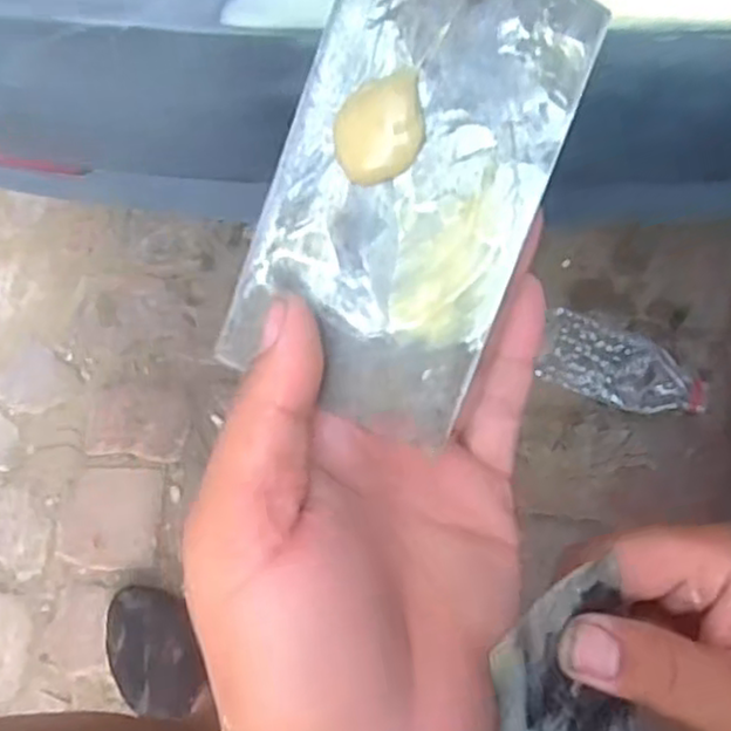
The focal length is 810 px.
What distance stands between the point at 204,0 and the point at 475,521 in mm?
258

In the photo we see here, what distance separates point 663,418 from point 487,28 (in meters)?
0.772

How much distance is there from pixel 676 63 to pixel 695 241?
606 mm

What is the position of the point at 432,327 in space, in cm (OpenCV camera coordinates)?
(1.8, -1.0, 21.9)

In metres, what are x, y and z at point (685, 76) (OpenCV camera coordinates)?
(0.153, -0.138, 0.377)

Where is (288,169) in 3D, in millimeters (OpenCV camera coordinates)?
(-22, -56, 231)

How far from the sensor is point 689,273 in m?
0.934

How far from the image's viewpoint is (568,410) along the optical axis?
36.06 inches

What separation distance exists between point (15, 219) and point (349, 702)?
3.167 feet

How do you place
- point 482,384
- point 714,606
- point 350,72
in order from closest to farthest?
1. point 350,72
2. point 482,384
3. point 714,606

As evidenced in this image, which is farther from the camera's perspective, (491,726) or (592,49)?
(491,726)

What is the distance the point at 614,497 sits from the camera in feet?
2.878

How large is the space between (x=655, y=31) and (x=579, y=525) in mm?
638

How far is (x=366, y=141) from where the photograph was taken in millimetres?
220

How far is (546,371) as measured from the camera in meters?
0.926

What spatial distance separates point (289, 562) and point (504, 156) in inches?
4.54

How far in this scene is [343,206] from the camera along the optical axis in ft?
0.741

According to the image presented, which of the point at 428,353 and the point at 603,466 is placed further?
the point at 603,466

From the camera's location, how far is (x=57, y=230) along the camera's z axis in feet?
3.311

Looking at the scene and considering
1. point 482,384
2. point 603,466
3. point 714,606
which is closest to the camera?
point 482,384

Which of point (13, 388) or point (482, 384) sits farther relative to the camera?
point (13, 388)

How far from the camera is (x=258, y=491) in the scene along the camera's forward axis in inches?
7.98

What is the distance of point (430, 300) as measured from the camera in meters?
0.219
